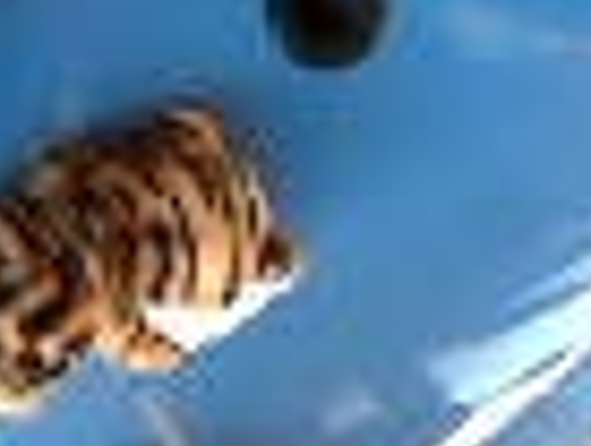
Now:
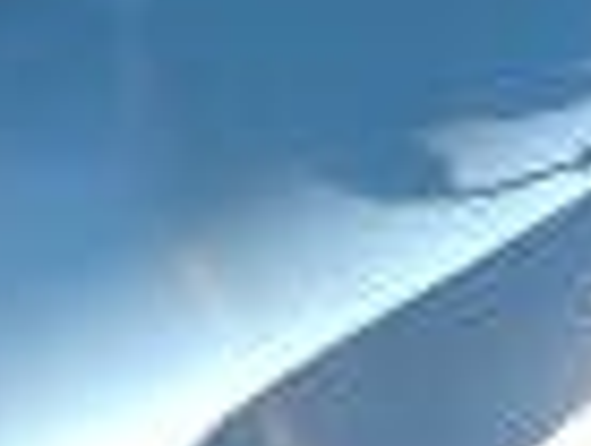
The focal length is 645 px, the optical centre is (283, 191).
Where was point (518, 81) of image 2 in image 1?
[510, 302]
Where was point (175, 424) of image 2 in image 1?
out of view
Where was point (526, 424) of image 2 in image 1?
out of view
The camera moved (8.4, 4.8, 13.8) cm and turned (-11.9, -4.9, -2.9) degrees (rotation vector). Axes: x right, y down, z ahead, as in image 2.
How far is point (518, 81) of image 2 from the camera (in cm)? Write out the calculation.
Same point in image 1: (510, 302)
Lens distortion: too large to triangulate
Estimated depth: about 29.4 cm
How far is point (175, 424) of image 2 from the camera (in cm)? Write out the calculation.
Same point in image 1: out of view, so can't triangulate
Estimated depth: about 28.7 cm
